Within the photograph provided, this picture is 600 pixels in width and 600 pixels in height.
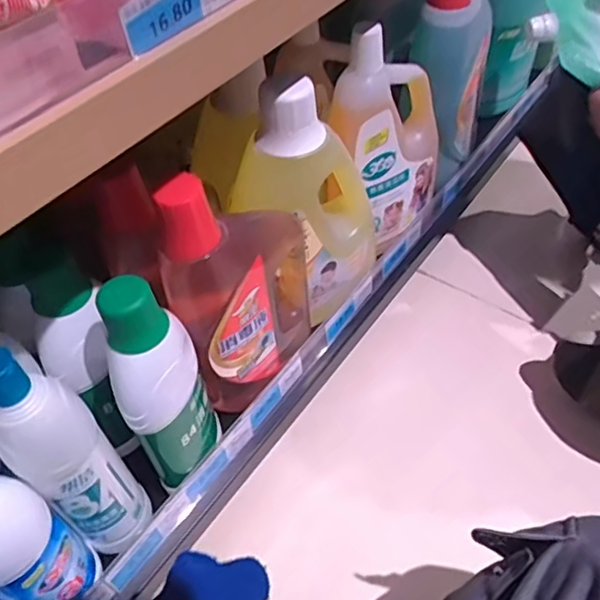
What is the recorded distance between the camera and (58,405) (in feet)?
1.303

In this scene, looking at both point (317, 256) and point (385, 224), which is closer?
point (317, 256)

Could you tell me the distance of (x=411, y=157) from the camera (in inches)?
27.37

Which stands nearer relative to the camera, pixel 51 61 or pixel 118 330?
pixel 51 61

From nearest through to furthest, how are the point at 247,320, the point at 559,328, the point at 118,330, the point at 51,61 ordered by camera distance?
the point at 51,61 < the point at 118,330 < the point at 247,320 < the point at 559,328

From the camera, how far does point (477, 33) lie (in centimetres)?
71.3

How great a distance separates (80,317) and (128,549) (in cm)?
21.8

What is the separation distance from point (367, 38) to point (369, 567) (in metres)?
0.535

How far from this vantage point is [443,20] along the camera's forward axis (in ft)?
2.178

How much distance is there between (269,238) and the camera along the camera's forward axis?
0.533 metres

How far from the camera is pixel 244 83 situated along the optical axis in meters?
0.575

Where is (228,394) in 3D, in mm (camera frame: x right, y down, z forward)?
(-74, 97, 602)

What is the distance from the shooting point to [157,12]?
0.319 m

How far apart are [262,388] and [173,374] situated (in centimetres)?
16.2

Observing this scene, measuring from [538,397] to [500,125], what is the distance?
48.6 cm

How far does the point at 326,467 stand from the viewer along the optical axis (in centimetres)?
70.7

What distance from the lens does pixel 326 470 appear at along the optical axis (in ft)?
2.306

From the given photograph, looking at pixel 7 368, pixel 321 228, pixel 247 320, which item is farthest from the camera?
pixel 321 228

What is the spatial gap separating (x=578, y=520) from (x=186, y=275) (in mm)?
336

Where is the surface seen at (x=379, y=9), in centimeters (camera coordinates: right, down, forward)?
(9.7, -35.3, 70.9)

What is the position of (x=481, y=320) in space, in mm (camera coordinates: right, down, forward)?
(252, 29, 811)

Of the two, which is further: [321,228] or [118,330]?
[321,228]

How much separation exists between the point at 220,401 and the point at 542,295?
49.9 cm
